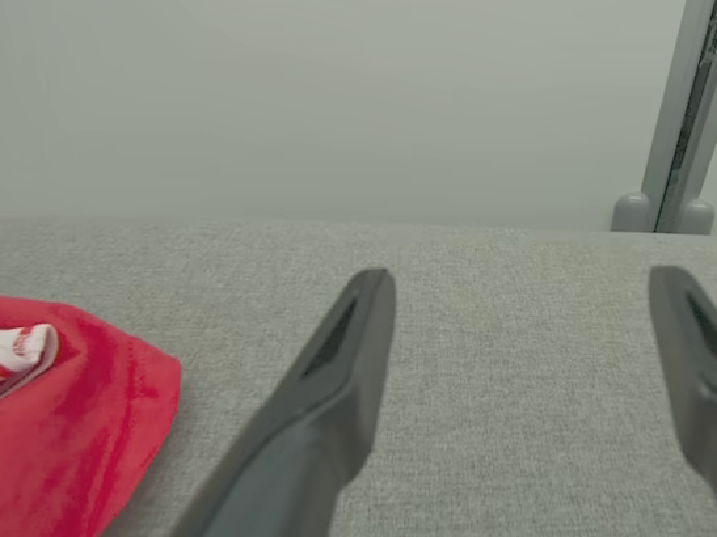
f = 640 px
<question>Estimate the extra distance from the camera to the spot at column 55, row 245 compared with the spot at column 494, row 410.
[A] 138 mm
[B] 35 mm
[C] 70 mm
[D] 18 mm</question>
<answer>A</answer>
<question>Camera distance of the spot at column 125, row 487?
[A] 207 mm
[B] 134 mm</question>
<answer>A</answer>
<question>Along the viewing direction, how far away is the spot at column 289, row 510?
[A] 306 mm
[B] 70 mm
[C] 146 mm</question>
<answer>B</answer>
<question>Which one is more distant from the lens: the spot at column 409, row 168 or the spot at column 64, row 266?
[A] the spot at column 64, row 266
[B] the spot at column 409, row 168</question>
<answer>B</answer>
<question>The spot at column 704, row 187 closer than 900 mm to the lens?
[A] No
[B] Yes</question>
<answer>B</answer>
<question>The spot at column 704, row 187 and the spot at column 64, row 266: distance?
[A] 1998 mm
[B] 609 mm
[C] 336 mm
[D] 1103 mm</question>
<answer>B</answer>
